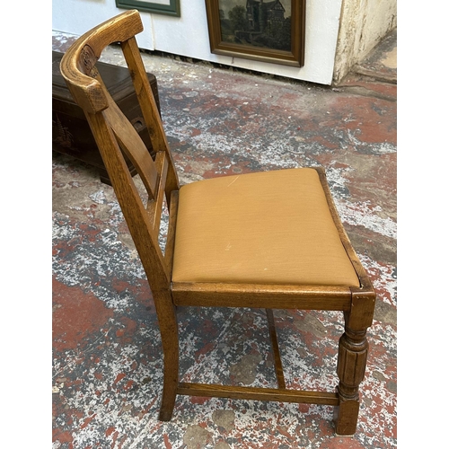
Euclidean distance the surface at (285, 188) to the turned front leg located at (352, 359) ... 0.43 m
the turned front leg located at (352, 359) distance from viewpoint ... 1.57 m
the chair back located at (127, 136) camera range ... 1.56 m
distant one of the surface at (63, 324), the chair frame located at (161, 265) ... the surface at (63, 324)
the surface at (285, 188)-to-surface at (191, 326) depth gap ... 0.29 m
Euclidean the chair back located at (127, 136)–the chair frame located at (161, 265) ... 0.28 m
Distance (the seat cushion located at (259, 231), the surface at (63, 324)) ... 0.74 m
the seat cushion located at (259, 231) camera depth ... 1.61 m
